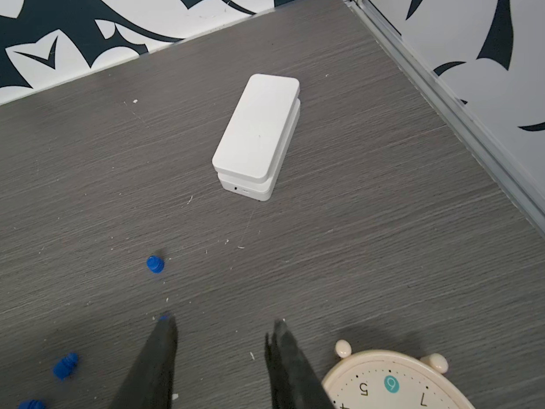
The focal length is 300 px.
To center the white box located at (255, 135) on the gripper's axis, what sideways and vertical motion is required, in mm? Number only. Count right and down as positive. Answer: (24, 37)
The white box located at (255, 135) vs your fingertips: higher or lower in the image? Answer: Higher.
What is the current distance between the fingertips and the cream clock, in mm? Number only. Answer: 212
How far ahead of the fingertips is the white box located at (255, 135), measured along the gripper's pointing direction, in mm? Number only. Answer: 259
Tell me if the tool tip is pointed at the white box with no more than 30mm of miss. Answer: No.
